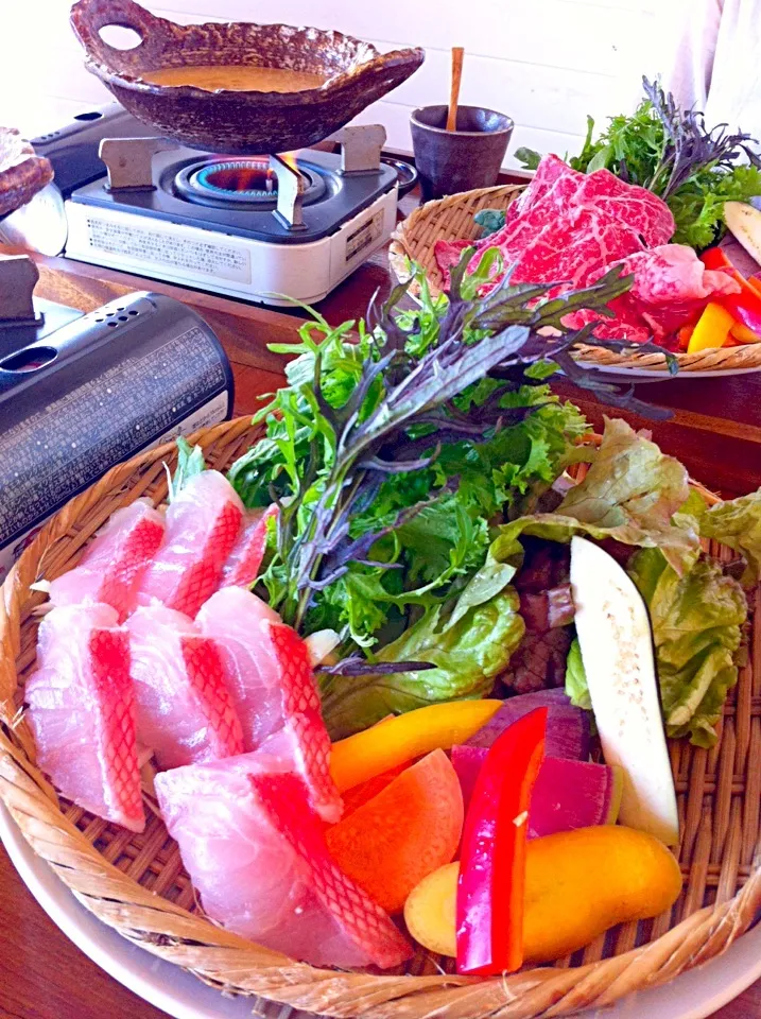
From the lens, the point at (x=205, y=541) is about 49.4 centimeters away.
Relative to the camera, the yellow bell pepper slice located at (x=407, y=739) sits at a depth of 44.7 centimeters.
The distance from the camera to the point at (x=35, y=583) is 48.0 centimeters.
